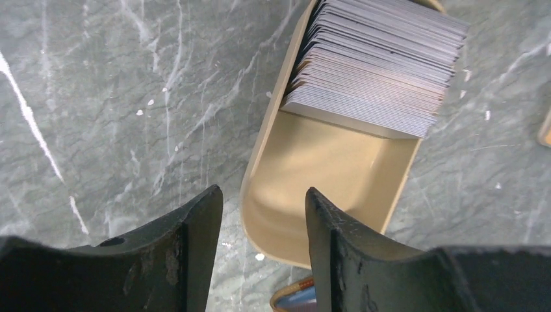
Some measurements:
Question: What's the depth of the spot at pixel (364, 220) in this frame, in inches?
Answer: ~8.4 inches

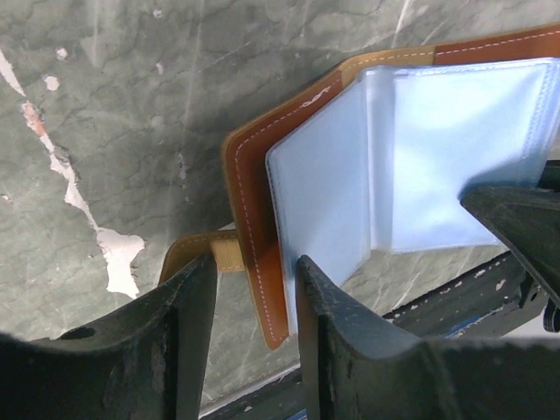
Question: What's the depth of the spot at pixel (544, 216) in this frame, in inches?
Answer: ~6.0 inches

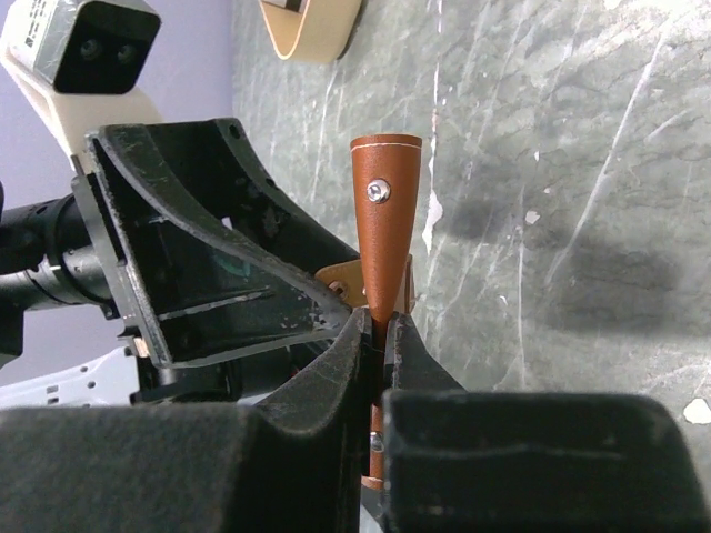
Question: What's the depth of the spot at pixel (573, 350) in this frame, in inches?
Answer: ~8.2 inches

